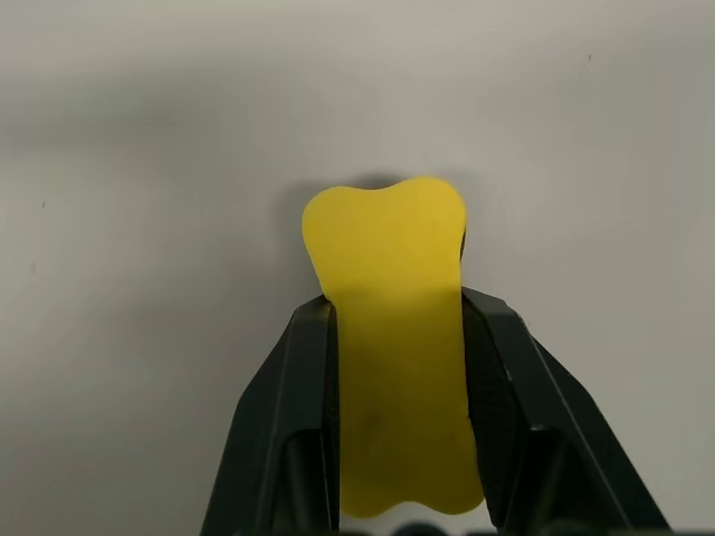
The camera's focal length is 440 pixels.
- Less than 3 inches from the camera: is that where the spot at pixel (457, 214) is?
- Nope.
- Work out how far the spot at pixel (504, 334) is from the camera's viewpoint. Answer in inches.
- Approx. 2.9 inches.
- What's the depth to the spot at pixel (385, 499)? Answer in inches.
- Approx. 3.3 inches.
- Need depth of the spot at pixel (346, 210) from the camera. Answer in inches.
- Approx. 3.6 inches.
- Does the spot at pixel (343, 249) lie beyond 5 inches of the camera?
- Nope.
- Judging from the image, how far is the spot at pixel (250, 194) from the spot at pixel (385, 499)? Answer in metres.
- Approx. 0.086 metres.
